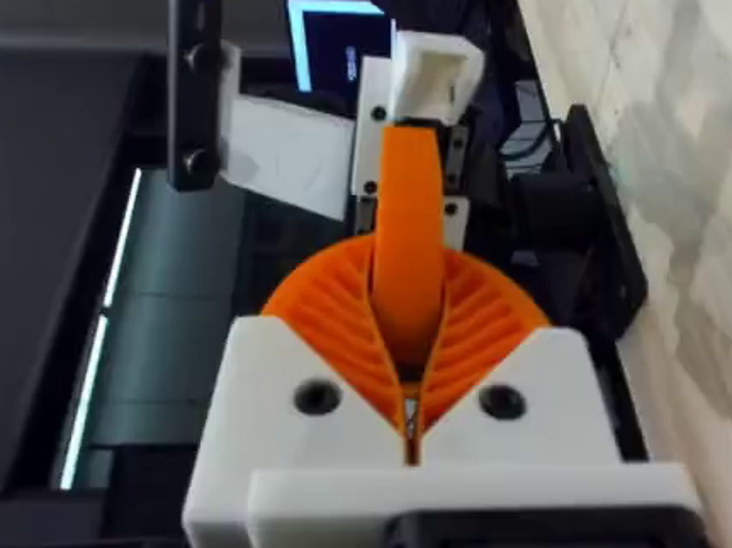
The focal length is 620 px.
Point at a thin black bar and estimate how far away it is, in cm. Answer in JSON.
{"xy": [194, 75], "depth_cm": 36.3}
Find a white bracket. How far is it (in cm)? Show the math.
Position in the image: (425, 75)
Edges: (391, 75), (479, 83)
Span in the image = √((479 − 391)² + (83 − 75)²) = 88 px
Physical span ≈ 4.0 cm
Distance from the camera = focal length × physical span ÷ span in the image = 620 × 4.0 ÷ 88 = 28.2 cm
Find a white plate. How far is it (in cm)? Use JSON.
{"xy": [286, 153], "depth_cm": 36.8}
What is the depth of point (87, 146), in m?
2.997
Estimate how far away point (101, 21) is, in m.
3.388
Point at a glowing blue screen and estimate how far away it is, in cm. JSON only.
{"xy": [342, 39], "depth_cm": 197.4}
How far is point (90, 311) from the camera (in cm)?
265.7
